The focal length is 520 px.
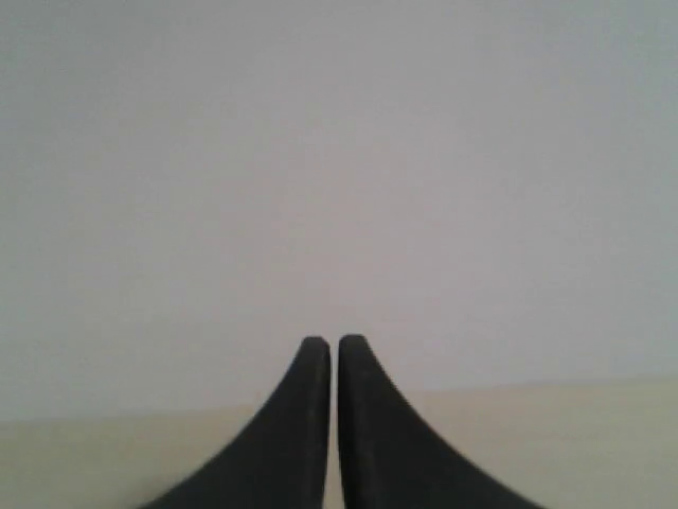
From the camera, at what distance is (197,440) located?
723mm

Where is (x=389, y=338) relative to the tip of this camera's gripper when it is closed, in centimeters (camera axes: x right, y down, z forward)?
(7.2, 11.6, 60.6)

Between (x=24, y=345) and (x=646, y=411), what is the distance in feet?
2.734

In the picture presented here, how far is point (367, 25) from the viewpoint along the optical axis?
58.6 cm

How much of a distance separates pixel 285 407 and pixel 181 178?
0.601m

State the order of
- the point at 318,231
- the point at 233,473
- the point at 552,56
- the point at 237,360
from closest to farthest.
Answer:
the point at 233,473, the point at 552,56, the point at 318,231, the point at 237,360

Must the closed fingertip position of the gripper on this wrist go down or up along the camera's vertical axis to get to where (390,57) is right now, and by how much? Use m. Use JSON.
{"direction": "up", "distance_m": 0.229}

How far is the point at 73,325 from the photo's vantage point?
74.1 cm

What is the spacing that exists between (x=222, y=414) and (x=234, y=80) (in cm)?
47.5

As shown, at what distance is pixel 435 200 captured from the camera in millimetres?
638

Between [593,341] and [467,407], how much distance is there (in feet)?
0.619

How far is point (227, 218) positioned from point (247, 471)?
61.4cm

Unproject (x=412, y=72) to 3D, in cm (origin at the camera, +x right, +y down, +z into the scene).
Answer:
(8.5, -18.1, 59.2)

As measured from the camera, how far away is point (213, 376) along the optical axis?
30.39 inches

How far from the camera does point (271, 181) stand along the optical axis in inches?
25.27

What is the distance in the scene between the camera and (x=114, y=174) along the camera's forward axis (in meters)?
0.651

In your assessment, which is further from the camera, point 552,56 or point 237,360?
point 237,360

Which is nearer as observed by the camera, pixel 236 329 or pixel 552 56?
pixel 552 56

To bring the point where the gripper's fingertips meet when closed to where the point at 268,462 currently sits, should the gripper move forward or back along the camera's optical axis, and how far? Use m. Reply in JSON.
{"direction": "back", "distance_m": 0.052}

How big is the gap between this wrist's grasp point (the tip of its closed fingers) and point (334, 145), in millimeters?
519

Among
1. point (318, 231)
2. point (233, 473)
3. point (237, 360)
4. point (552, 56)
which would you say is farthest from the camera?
point (237, 360)

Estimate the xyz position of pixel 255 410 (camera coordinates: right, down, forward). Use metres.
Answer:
(-0.119, 0.259, 0.763)

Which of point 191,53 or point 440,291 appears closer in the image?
point 191,53

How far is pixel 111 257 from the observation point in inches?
27.37

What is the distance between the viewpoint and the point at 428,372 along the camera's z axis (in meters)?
0.747

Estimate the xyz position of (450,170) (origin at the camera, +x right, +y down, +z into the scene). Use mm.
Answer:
(135, -75, 624)

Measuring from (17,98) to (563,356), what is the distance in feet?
2.504
